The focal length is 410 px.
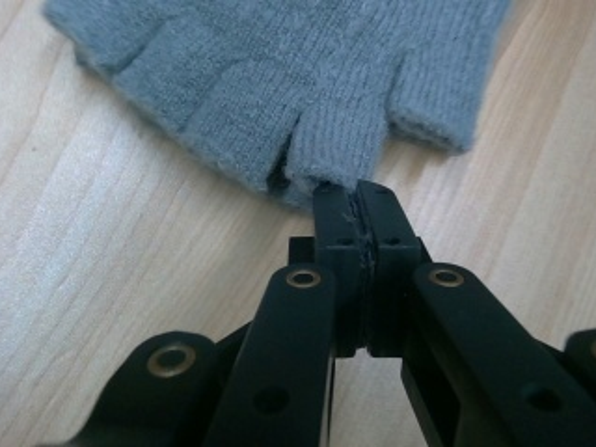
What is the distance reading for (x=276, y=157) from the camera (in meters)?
0.104

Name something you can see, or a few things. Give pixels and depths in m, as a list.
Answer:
- glove (282,75): 0.120 m

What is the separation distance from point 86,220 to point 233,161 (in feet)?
0.144

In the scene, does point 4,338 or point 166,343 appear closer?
point 166,343

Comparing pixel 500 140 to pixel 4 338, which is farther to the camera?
pixel 500 140

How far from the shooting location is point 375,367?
0.119m

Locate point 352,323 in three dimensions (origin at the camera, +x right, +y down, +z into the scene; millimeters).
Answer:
(12, 21, 84)

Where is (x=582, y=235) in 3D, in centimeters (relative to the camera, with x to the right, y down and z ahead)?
(10.1, 0.4, 13.7)

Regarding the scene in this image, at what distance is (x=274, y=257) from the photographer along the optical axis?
0.121m

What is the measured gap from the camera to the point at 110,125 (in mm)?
121

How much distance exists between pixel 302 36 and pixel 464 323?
0.101 metres

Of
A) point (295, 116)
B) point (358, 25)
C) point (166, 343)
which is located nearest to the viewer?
point (166, 343)

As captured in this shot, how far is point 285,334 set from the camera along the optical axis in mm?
62

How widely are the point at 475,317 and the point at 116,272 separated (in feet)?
0.306

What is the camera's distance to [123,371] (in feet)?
0.193

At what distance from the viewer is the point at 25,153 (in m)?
0.116

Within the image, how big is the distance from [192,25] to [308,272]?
87 mm

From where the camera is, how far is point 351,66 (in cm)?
12.7
